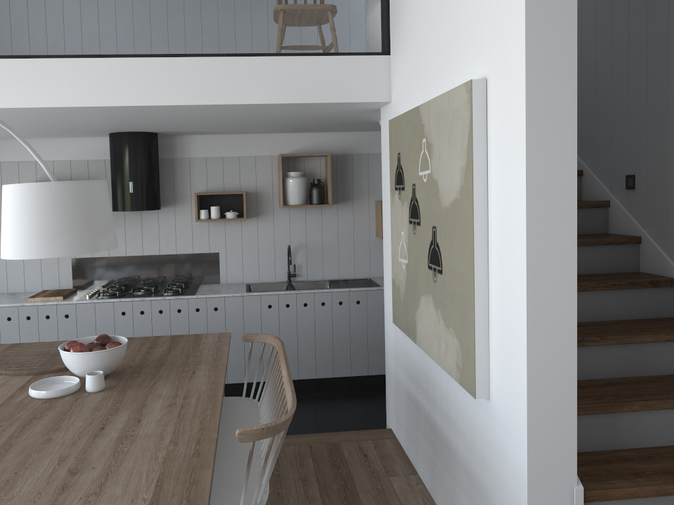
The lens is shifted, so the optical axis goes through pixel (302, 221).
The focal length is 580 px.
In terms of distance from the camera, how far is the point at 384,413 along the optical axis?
14.8ft

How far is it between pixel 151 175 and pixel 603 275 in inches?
141

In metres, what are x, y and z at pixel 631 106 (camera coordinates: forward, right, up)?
(3.20, 1.80, 0.63)

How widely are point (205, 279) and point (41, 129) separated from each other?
75.9 inches

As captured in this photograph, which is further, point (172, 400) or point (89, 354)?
point (89, 354)

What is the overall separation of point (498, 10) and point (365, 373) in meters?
3.67

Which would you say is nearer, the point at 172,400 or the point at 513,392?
the point at 513,392

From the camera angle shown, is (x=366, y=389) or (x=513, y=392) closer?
(x=513, y=392)

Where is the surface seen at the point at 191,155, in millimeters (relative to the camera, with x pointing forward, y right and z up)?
(5405, -1045, 613)

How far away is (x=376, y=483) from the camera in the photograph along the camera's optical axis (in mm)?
3187

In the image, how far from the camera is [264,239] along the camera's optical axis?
5501mm

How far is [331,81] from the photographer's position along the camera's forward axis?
3.58m

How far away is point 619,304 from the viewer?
2.85 m

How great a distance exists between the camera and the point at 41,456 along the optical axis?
1967 mm

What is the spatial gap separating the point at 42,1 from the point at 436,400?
3190 mm

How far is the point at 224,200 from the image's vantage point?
214 inches

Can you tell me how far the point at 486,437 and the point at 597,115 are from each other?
2.20m

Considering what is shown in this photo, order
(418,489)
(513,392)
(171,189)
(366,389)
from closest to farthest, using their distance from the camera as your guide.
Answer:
1. (513,392)
2. (418,489)
3. (366,389)
4. (171,189)

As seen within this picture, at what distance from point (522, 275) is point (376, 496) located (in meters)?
1.72

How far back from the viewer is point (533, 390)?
194 centimetres

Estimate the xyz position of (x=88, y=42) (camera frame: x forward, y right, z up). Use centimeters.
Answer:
(351, -130, 108)

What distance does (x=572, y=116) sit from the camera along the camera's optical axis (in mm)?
1898

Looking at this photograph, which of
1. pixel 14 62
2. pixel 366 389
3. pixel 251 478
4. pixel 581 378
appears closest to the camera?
pixel 251 478
